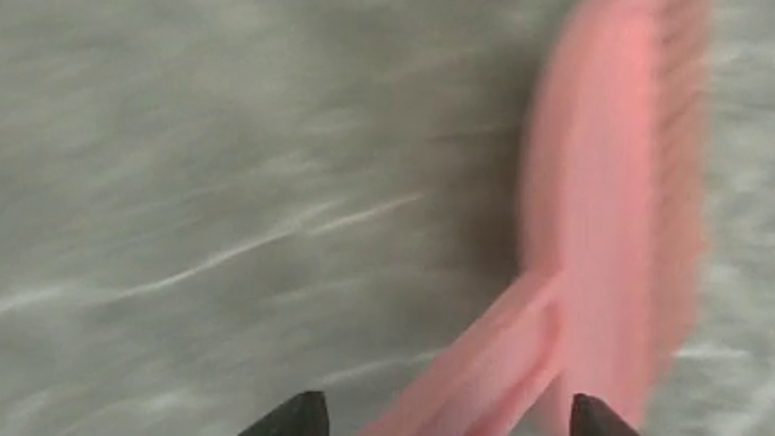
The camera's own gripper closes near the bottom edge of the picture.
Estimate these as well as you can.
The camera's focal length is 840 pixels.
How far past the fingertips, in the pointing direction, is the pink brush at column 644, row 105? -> 104 millimeters
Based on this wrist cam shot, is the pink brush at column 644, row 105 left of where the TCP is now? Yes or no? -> no
